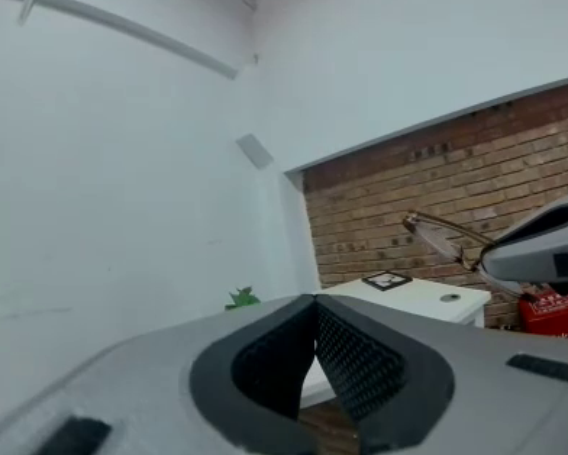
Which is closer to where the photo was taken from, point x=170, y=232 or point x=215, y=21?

point x=170, y=232

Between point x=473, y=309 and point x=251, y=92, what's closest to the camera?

point x=473, y=309

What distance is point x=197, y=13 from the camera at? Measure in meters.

0.964 meters

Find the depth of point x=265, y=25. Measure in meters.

1.289 meters

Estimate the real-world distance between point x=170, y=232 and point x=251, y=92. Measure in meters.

1.010 meters

